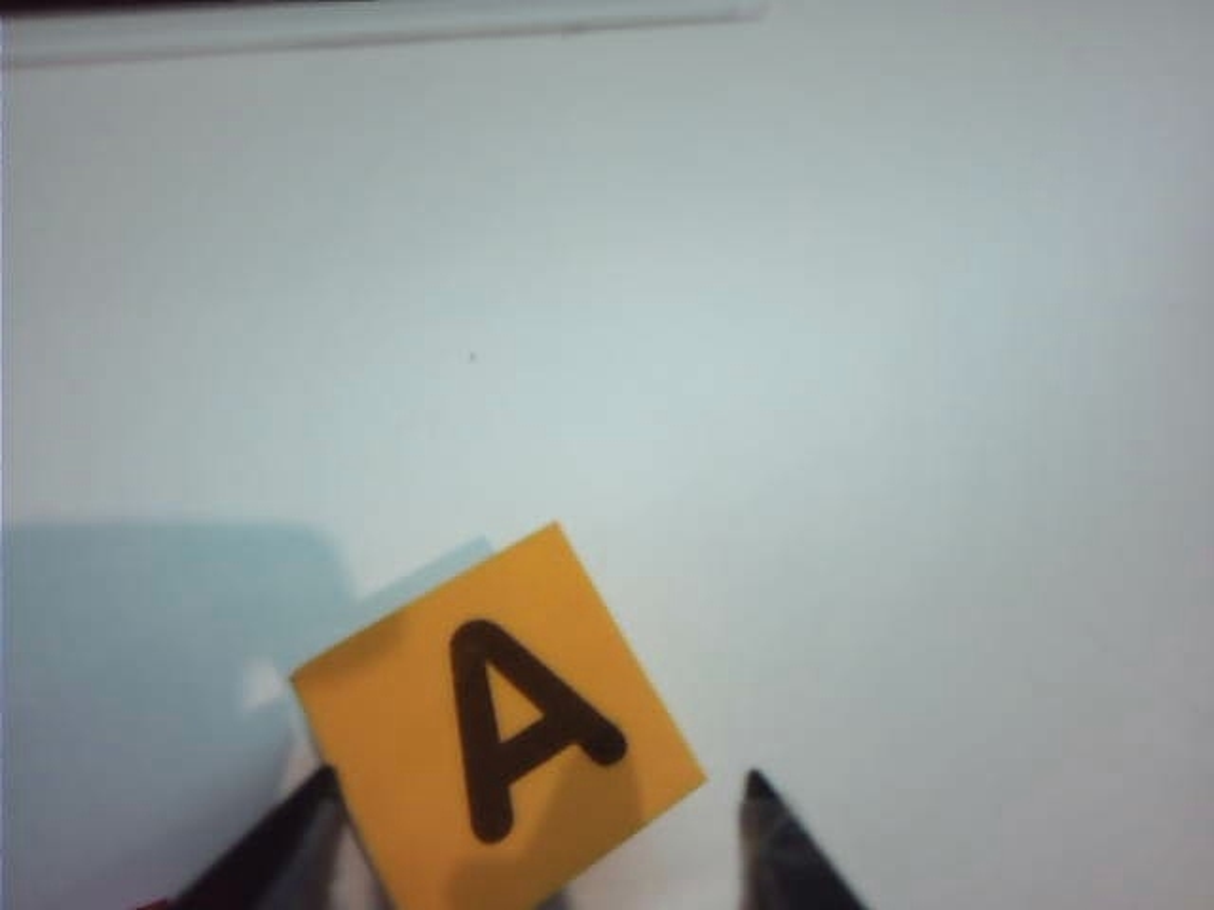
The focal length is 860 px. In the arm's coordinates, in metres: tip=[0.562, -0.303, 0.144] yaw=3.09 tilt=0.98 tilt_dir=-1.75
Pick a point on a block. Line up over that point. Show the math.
Block: pixel (494, 730)
Going straight down, the gripper lands at: (513, 822)
Offset right in the image ≈ -0.004 m
Offset up in the image ≈ 0.012 m
Image right, in the arm's axes = (cos(yaw), sin(yaw)) = (cos(3.09), sin(3.09)) = (-0.999, 0.052)
Image up, in the arm's axes = (-sin(yaw), cos(yaw)) = (-0.052, -0.999)
Move = offset right · image right + offset up · image up = -0.004 · (-0.999, 0.052) + 0.012 · (-0.052, -0.999) = (0.003, -0.012) m
Target = tip + move = (0.562, -0.303) + (0.003, -0.012) = (0.565, -0.315) m
Length of the move = √(0.003² + (-0.012)²) = 0.012 m
Already lined up (within 0.02 m)? 0.012 < 0.02, so yes
